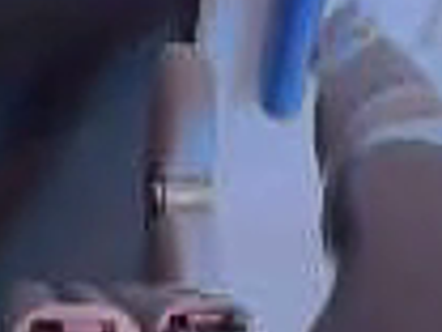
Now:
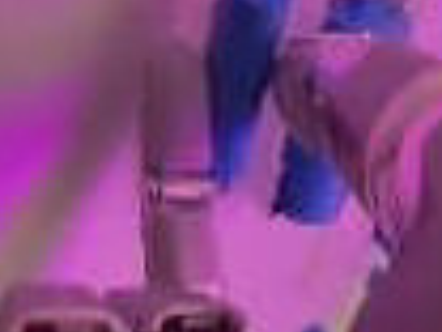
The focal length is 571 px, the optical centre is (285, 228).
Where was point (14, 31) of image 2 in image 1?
out of view
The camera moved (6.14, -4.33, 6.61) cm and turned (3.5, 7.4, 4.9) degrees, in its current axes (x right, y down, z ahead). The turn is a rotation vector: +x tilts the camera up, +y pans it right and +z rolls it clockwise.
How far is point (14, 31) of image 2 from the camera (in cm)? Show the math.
In image 1: out of view, so can't triangulate
Estimated depth ≈ 9.8 cm
